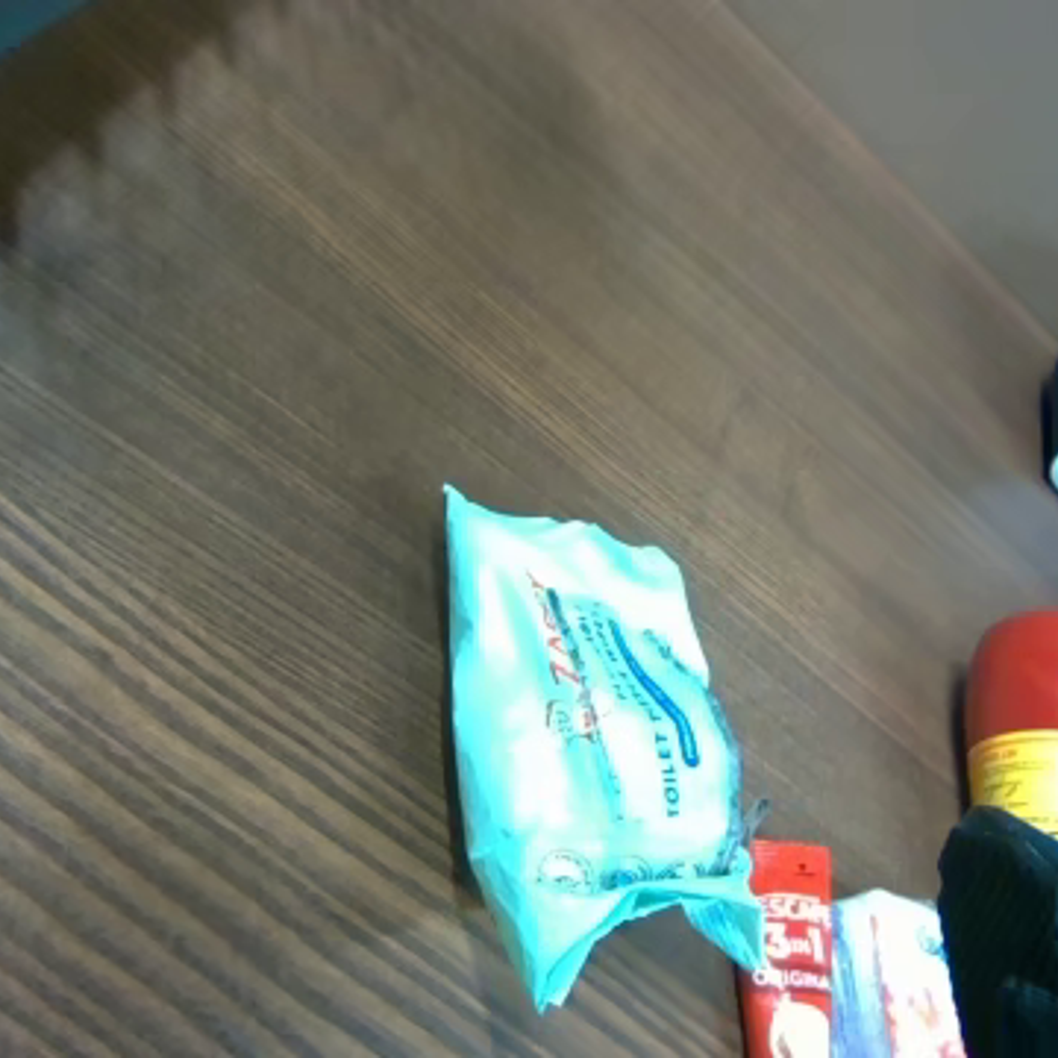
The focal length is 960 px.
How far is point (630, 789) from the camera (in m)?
0.206
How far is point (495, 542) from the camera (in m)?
0.236
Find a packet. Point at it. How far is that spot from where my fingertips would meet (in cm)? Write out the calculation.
Where the fingertips would meet: at (437, 868), depth ≈ 9.5 cm
Packet: at (598, 750), depth ≈ 20.9 cm
Forward = object depth − fingertip depth = 20.9 − 9.5 = 11.4 cm
Right of the fingertips ≈ 3.4 cm
Down from the fingertips ≈ 1.4 cm
Total distance = √(forward² + right² + down²) = √(11.4² + 3.4² + 1.4²) = 12.0 cm
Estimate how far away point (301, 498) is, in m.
0.240
